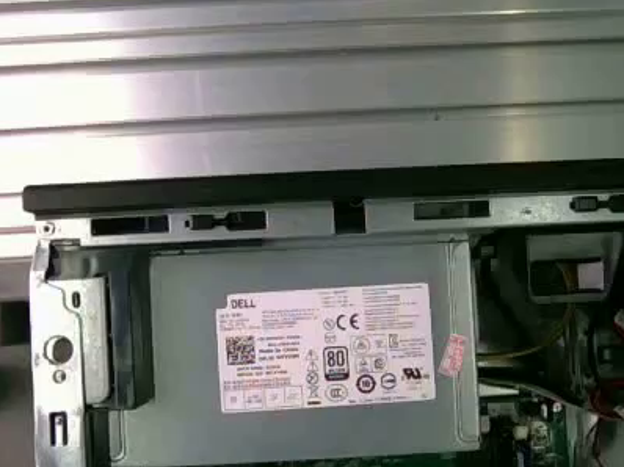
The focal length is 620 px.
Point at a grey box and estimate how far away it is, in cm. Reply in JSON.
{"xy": [181, 428], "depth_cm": 22.2}
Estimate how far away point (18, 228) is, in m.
0.380
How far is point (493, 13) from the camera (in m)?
0.389
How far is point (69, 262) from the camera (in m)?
0.213
